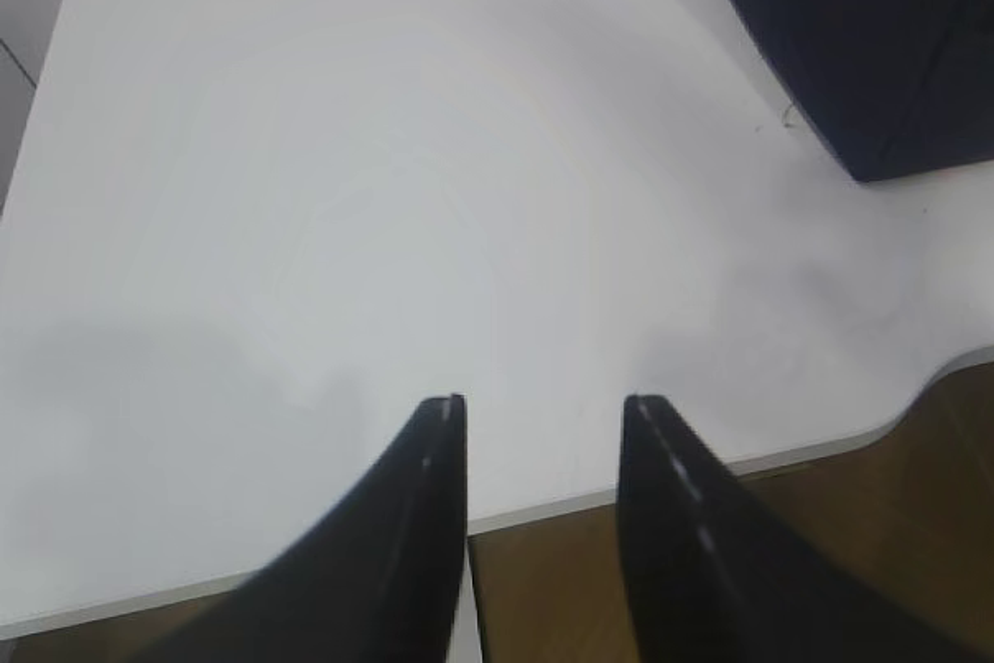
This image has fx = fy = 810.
Distance from the fingertips to the bag located at (873, 22): 305 millimeters.
